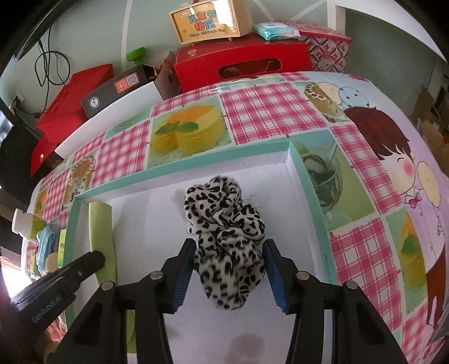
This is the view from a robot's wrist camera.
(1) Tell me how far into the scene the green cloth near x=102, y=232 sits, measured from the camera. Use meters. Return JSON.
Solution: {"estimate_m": 0.145}
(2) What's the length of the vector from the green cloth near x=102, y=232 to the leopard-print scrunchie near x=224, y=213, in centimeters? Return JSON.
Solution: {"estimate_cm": 13.5}
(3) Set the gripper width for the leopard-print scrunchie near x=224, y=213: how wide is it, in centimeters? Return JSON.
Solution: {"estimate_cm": 4.6}
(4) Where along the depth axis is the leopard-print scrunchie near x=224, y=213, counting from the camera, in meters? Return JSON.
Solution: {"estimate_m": 0.120}
